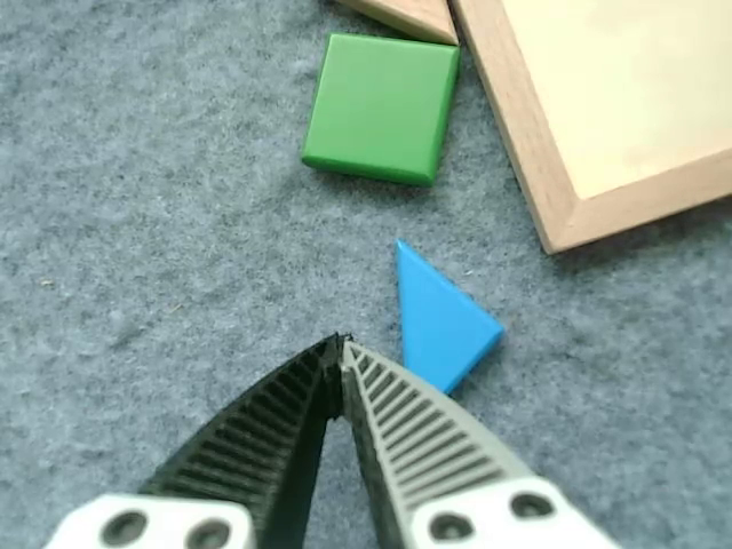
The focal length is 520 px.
Q1. Using screen coordinates where y increases downward, is the dy needed to move a cursor from the small blue triangle located at (448, 332) to the green square negative or positive?
1) negative 2) positive
A1. 1

Q2. Suppose the wrist-camera picture is spun 180 degrees. Of the green square or the small blue triangle located at (448, 332), which ends up closer to the image's bottom?
1) the small blue triangle 2) the green square
A2. 2

